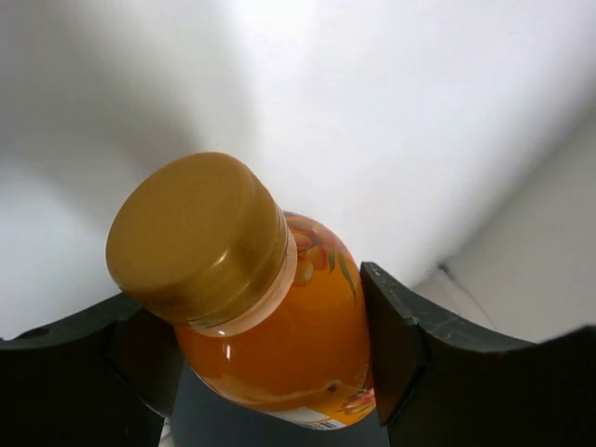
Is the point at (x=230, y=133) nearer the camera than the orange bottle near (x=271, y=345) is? Nope
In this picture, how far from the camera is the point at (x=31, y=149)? The camera is 149 millimetres from the point at (x=31, y=149).
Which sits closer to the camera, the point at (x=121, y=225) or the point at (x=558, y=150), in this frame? the point at (x=121, y=225)
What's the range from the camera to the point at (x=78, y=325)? Around 79 millimetres.
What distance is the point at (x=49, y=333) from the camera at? Approximately 75 millimetres.
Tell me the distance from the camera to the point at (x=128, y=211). Estimated at 91 millimetres.
